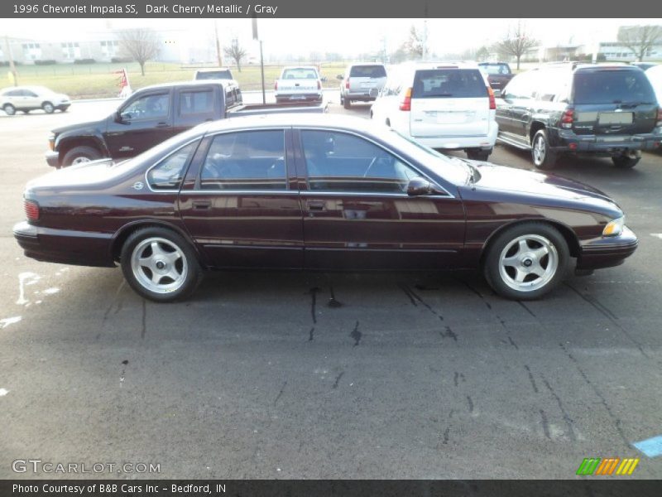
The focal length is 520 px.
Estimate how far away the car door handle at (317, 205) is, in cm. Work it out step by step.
Opposite edges: (307, 206), (325, 206)
True span ≈ 14.8 cm
Span in pixels = 325 - 307 = 18 px
Distance from the camera = focal length * true span / span in pixels = 520 * 14.8 / 18 = 427.6 cm
